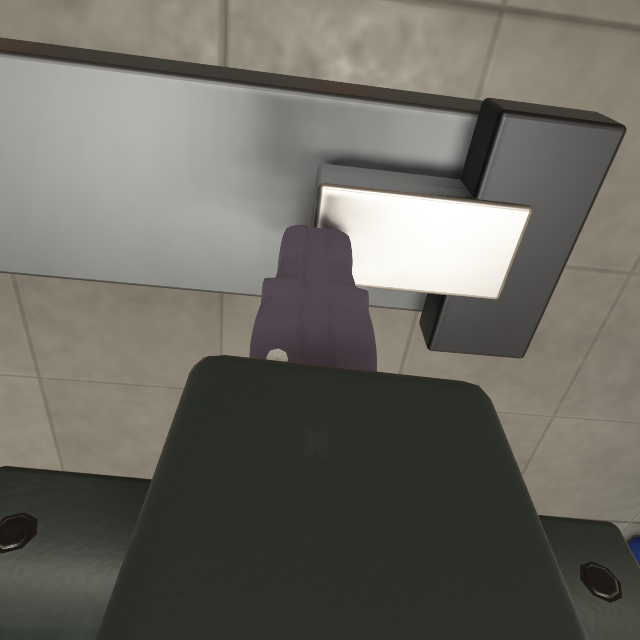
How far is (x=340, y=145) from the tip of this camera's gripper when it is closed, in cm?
3.7

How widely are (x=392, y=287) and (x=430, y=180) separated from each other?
0.126 feet

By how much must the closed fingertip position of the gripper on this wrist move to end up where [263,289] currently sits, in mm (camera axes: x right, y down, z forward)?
(-12, 16, -42)

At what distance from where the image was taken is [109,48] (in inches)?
36.90

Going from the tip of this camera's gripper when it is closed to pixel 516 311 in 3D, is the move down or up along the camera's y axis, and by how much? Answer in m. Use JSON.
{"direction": "down", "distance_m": 0.020}

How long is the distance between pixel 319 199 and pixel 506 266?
69mm

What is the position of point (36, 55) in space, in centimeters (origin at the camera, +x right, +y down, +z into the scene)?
(-8.7, -8.1, 15.3)

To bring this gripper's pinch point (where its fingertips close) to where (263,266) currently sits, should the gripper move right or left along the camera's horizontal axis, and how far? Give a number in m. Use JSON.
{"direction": "left", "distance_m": 0.020}

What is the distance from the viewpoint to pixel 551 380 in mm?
1437

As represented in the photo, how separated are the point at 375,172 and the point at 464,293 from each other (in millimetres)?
53

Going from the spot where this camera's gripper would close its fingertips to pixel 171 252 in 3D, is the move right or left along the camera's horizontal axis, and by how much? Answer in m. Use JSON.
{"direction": "left", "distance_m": 0.055}

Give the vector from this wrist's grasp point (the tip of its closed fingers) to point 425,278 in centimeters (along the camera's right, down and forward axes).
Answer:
(3.8, 0.9, 0.7)

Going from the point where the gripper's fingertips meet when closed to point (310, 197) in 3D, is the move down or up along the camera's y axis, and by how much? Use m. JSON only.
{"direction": "up", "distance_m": 0.021}

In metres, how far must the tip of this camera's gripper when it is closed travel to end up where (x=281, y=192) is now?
0.027

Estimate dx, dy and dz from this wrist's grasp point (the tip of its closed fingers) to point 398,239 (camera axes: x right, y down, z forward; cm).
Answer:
(2.8, -0.3, -0.2)

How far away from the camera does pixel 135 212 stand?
18.1 centimetres

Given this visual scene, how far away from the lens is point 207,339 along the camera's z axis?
4.357ft

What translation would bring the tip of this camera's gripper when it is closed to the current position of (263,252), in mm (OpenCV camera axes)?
(-20, -3, 24)

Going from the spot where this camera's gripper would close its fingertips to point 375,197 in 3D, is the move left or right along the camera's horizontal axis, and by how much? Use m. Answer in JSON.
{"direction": "right", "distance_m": 0.019}

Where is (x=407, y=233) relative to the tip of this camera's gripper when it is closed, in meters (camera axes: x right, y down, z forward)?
(0.030, -0.005, -0.003)
